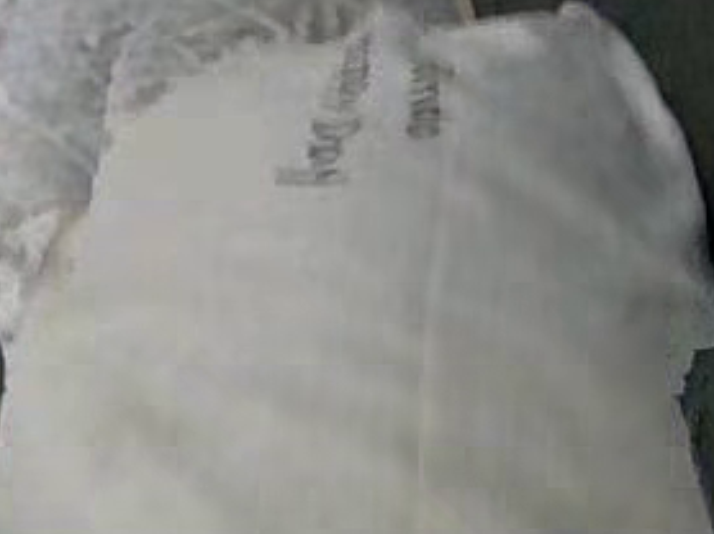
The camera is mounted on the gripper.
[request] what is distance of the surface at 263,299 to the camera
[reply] 38.8 centimeters
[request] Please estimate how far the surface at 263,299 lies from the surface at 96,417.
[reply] 7.5 centimeters
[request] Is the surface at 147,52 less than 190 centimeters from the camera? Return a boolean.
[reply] True
